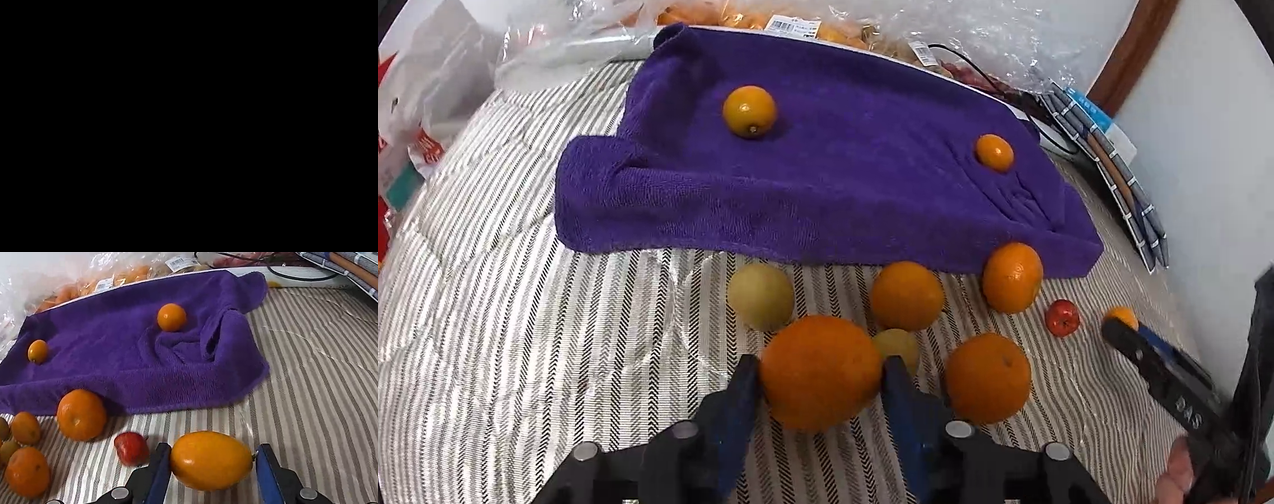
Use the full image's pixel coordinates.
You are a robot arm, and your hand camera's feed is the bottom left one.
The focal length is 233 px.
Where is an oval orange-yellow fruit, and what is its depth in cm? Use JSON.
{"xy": [211, 460], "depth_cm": 10.5}
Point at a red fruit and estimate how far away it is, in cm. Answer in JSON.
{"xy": [130, 447], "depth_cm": 13.6}
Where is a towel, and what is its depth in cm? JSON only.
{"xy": [133, 356], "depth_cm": 22.3}
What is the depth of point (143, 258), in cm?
38.5
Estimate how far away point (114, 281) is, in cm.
36.7
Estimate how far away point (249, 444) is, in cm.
14.7
